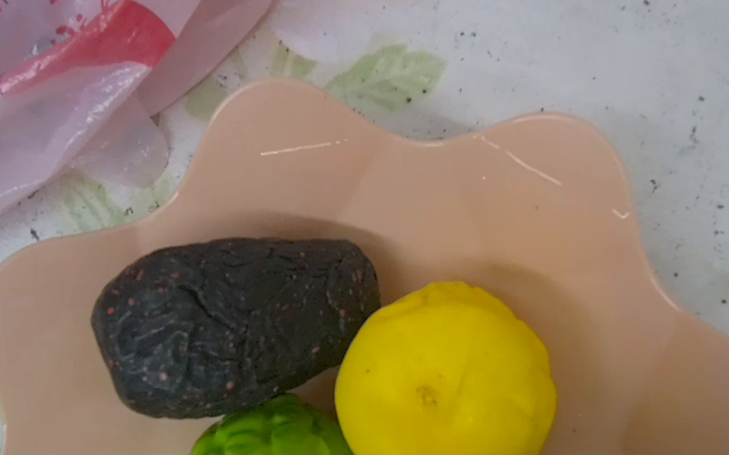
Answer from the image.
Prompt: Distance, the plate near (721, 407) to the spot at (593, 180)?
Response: approx 7.2 centimeters

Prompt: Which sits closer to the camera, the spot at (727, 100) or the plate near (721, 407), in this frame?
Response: That's the plate near (721, 407).

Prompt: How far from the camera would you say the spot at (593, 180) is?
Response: 16.6 centimeters.

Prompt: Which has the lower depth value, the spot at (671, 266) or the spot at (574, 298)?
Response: The spot at (574, 298), I think.

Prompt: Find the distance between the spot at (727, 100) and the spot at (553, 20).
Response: I'd say 7.9 centimeters.

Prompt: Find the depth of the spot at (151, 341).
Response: It's roughly 14.5 centimeters from the lens.

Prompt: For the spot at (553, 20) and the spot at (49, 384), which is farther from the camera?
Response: That's the spot at (553, 20).

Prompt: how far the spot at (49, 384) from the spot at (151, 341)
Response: I'd say 5.7 centimeters.

